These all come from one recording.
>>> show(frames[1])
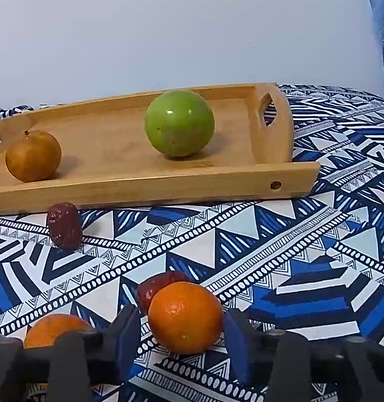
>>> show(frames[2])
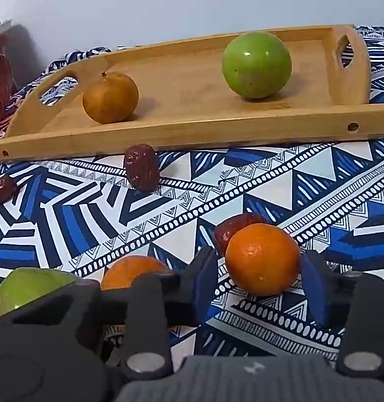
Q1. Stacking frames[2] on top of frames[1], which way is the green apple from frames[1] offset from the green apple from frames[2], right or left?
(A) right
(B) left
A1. (B)

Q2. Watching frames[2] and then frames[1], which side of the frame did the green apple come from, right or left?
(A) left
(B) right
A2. (B)

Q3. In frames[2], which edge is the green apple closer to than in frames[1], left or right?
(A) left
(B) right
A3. (B)

